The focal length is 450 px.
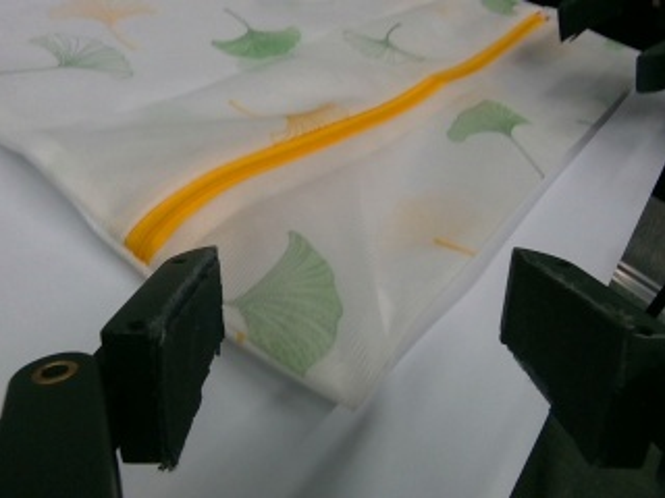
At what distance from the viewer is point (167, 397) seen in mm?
67

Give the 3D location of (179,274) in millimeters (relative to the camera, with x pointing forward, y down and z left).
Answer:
(82, 5, 28)

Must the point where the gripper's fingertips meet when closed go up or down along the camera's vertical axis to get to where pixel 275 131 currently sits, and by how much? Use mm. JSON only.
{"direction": "up", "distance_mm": 62}

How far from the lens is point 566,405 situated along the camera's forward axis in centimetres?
8.0

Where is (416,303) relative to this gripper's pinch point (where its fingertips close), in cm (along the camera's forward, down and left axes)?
(4.7, 1.2, -2.2)

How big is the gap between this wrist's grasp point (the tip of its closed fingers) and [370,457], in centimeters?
5.1

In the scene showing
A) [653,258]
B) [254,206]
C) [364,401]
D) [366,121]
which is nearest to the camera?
[364,401]

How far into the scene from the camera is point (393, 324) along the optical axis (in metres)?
0.153

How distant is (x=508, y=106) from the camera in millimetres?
272

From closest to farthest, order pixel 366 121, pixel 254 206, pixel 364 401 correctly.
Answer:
pixel 364 401 → pixel 254 206 → pixel 366 121

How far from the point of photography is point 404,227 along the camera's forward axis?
18.6cm

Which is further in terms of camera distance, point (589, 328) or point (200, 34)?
point (200, 34)

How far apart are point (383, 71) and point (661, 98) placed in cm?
21.9

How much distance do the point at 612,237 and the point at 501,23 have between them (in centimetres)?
23.2

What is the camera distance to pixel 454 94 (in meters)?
0.269

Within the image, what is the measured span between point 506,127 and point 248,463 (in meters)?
0.222

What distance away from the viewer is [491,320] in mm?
164

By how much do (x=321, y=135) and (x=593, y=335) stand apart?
0.535 ft

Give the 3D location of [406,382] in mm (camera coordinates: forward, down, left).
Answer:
(140, 42, -23)

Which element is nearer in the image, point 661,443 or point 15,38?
point 661,443

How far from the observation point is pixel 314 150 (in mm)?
206

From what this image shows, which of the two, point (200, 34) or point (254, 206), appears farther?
point (200, 34)

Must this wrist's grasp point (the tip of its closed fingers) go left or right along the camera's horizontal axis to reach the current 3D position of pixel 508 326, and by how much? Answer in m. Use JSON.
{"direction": "right", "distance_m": 0.030}

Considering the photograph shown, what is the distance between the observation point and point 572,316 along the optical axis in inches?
3.11

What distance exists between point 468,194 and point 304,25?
168 millimetres

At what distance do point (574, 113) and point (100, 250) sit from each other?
281 mm

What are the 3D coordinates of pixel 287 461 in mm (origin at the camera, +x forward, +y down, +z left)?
(119, 56, 12)
